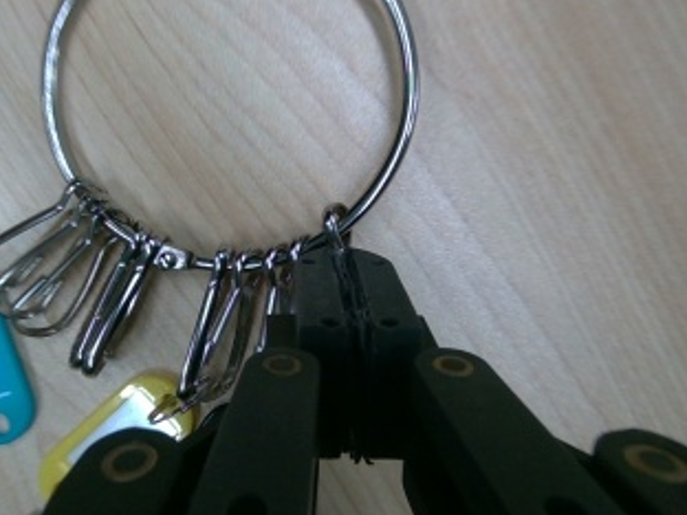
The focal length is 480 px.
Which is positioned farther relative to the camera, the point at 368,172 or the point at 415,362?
the point at 368,172

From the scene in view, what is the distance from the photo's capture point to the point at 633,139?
0.119m

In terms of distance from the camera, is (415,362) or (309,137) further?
(309,137)

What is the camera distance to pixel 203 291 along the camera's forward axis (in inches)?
4.58

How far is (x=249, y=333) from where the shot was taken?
118 mm

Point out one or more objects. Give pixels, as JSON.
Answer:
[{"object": "key ring", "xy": [230, 130]}]

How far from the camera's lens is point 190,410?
117 mm

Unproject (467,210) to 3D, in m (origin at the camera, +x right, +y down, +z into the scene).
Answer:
(0.030, -0.011, 0.119)

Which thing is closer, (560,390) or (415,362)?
(415,362)

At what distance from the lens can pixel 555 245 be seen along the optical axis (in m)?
0.121

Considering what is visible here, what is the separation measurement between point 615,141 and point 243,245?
92 mm

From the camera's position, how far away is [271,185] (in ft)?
0.379

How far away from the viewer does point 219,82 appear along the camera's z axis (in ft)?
0.368

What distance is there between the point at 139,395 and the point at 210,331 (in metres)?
0.024

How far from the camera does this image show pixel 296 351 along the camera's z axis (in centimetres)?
7.6

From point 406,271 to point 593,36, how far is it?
2.74 inches

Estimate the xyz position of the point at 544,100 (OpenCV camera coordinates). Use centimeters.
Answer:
(4.7, -3.7, 11.7)

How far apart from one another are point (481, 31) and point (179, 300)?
9.7 centimetres
